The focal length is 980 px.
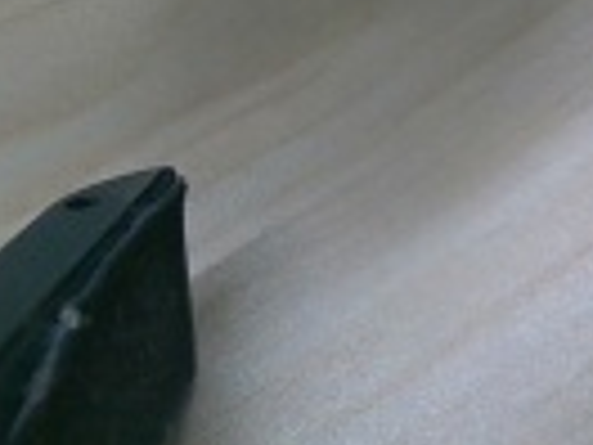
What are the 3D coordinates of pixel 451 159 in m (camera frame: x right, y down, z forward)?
(0.019, -0.008, 0.118)

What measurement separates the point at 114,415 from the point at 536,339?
0.049 metres

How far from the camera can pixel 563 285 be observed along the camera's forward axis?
0.109 meters

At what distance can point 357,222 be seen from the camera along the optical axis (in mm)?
115

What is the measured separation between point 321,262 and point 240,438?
0.84 inches

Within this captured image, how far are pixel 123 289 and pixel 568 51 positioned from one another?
70 mm

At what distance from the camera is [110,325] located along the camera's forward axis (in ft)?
0.256

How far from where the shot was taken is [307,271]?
114mm

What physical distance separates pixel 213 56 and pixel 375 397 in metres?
0.049

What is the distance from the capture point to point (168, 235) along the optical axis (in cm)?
8.9

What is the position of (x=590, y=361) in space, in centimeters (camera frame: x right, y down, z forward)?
(3.2, 1.5, 10.5)

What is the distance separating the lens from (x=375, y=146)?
0.120 m

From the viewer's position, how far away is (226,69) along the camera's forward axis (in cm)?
12.7

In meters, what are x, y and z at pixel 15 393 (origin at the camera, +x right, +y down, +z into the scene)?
(-0.017, 0.011, 0.067)

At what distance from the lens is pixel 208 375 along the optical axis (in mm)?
110

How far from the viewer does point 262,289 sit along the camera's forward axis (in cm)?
11.3
